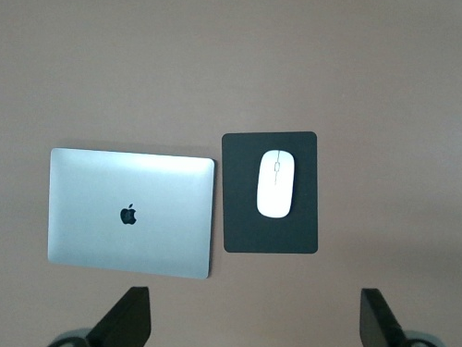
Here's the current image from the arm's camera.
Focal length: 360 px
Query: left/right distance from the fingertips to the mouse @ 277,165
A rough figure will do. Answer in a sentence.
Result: My estimate is 10 millimetres to the right.
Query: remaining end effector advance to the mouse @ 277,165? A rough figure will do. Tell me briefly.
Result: 440 millimetres or so.
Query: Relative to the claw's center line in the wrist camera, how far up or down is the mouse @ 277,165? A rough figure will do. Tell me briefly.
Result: Just 34 millimetres up.
